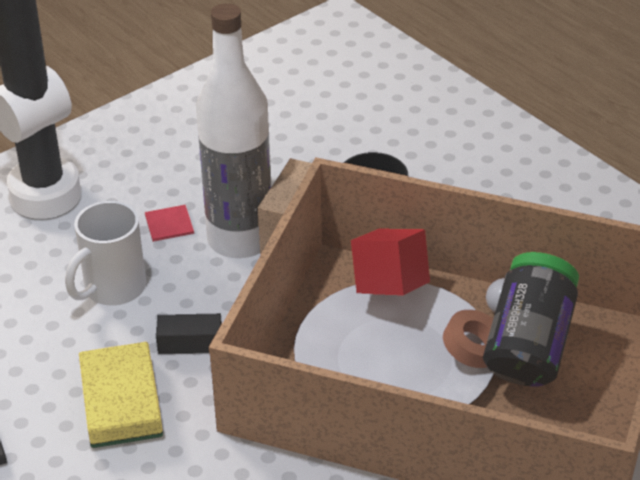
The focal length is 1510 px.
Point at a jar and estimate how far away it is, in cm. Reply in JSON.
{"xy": [532, 319], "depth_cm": 146.0}
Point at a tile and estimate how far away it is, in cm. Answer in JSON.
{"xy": [169, 223], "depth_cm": 172.4}
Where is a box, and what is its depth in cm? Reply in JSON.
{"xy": [186, 332], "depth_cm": 156.0}
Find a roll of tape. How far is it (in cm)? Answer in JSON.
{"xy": [461, 342], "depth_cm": 151.1}
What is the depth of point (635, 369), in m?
1.548
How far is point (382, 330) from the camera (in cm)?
158.9
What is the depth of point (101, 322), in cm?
161.3
